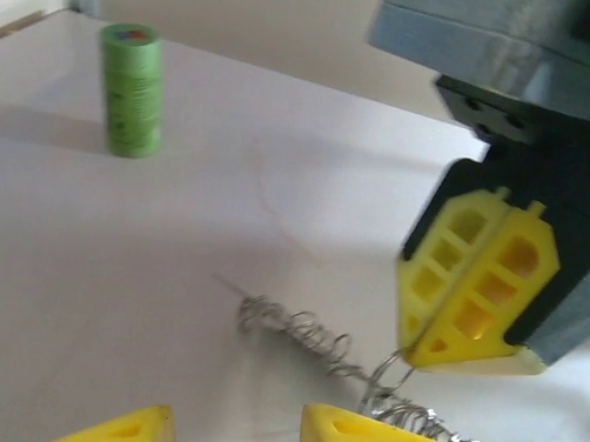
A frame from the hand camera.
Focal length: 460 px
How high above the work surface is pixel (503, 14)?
It's 0.240 m up.
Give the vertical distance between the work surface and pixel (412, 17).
Its height is 0.233 m.
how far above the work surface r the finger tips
The tips are 0.173 m up.
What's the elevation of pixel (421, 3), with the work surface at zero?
Its height is 0.236 m.
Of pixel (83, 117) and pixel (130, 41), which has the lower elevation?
Pixel (83, 117) is lower.
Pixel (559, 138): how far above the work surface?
Its height is 0.206 m.
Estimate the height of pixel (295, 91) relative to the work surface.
Its height is 0.000 m.
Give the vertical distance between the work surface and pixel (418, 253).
It's 0.159 m up.
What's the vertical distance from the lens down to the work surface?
It's 0.264 m up.
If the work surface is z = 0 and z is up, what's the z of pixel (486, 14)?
Its height is 0.239 m.
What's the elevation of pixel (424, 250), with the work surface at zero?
Its height is 0.161 m.
